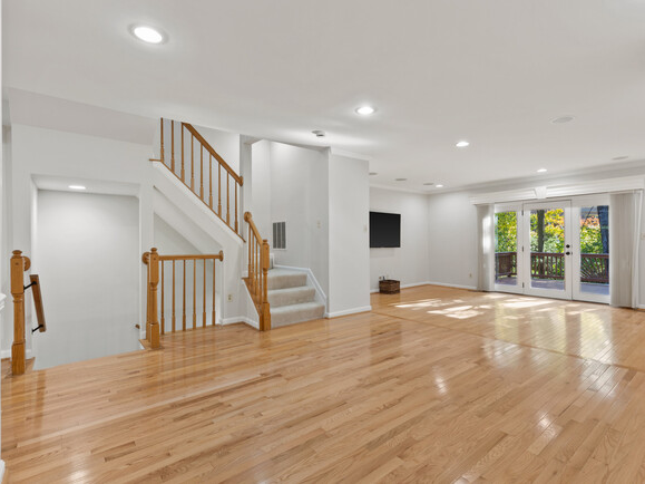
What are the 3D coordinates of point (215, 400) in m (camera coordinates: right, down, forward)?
(-0.78, 1.17, 2.52)

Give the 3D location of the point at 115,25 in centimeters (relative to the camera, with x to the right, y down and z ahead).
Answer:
(-129, -135, 215)

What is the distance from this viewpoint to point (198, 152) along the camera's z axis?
6496mm

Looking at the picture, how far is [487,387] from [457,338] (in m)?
1.39

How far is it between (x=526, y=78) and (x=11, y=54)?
393 cm

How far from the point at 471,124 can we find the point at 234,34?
2857 millimetres

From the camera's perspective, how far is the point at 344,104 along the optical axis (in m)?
3.38

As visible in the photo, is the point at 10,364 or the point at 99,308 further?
the point at 99,308

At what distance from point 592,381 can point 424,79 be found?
114 inches

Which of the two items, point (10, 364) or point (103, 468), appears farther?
point (10, 364)

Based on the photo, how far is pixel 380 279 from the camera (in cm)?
796

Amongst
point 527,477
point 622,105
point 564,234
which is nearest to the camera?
point 527,477

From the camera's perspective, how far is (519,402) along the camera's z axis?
95.8 inches

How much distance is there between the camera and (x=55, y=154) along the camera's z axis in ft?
12.5

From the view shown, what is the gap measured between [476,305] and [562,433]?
14.3 feet

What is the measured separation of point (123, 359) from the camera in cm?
341

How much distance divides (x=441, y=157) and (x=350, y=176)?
5.03ft

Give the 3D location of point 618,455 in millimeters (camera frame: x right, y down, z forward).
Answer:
(1626, 1169, 1817)

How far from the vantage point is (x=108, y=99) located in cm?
325

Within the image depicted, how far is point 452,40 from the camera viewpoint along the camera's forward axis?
2.27m

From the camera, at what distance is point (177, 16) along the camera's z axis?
6.75 ft

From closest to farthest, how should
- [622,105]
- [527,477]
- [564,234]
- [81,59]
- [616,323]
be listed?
[527,477] → [81,59] → [622,105] → [616,323] → [564,234]
